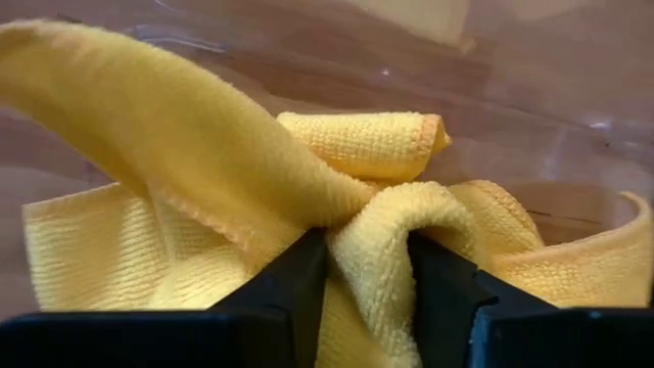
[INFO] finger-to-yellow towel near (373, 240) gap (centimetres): 2.5
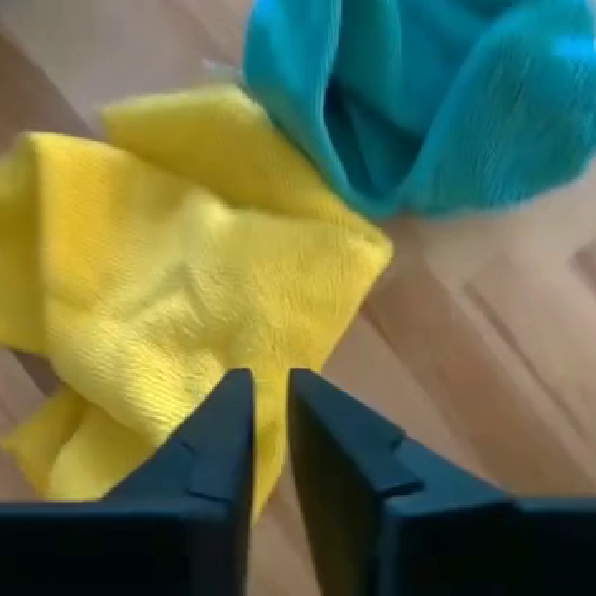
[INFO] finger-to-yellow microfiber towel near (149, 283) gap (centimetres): 11.1
